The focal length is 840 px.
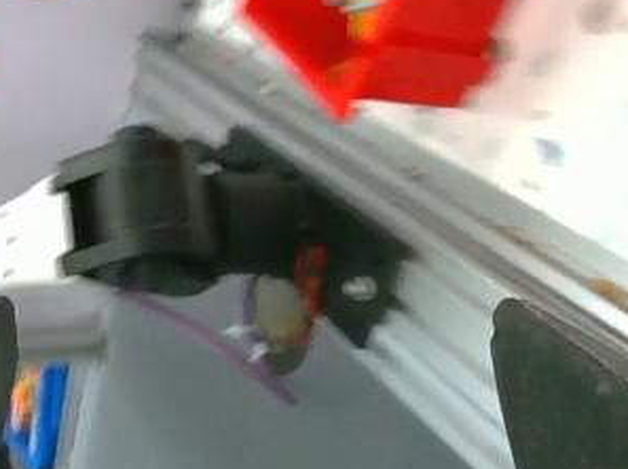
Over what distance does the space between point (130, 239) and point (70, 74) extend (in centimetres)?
34.3

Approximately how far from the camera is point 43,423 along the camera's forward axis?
935mm

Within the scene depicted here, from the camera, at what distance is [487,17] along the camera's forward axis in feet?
1.27

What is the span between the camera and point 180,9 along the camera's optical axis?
72.5 centimetres

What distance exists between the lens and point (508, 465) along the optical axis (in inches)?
15.43

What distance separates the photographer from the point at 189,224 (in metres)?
0.43

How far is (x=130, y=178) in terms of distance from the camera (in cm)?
43.0

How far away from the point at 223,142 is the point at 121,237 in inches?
8.04

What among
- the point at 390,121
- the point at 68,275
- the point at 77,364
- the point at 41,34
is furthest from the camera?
the point at 77,364

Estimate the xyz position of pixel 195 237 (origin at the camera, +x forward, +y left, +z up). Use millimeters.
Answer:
(434, 62, -2)

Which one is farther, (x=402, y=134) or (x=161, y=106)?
(x=161, y=106)

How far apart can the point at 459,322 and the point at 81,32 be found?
17.45 inches

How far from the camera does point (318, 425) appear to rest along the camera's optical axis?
521 millimetres

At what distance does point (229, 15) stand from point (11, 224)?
25.0cm

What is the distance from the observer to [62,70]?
27.72 inches

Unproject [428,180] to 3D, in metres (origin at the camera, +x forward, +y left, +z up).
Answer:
(0.456, -0.061, 0.029)

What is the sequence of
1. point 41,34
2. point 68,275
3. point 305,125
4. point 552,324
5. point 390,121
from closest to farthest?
point 552,324, point 68,275, point 390,121, point 305,125, point 41,34

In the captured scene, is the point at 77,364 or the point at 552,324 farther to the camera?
the point at 77,364

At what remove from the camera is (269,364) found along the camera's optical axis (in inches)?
22.09

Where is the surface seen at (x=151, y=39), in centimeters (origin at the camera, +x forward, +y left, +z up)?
(72.7, 14.5, 17.3)

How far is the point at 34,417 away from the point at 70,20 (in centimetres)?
48.6

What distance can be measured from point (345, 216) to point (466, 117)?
9.9cm

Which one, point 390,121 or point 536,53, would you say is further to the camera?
point 390,121
